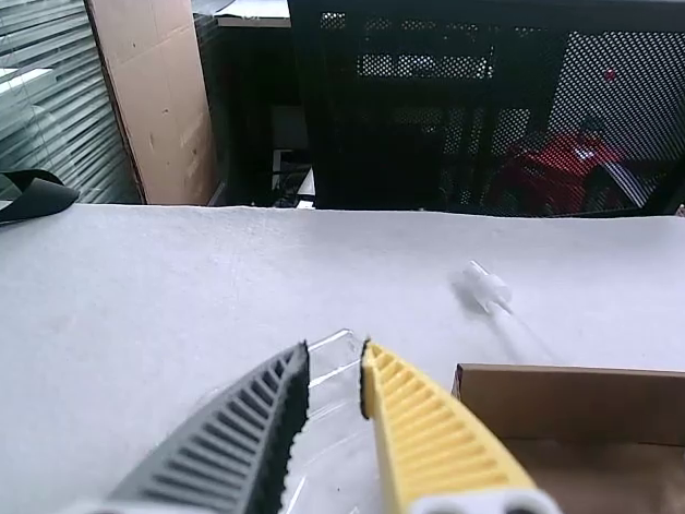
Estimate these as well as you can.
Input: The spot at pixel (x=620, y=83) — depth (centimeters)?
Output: It's about 48.8 centimeters away.
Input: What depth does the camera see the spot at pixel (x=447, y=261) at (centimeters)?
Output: 39.6 centimeters.
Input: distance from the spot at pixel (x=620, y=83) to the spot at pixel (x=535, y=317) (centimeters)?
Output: Close to 29.5 centimeters.
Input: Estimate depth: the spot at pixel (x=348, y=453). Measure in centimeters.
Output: Estimated at 25.4 centimeters.
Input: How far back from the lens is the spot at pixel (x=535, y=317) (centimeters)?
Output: Looks like 34.3 centimeters.
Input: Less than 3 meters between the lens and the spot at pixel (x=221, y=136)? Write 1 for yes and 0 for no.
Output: 1
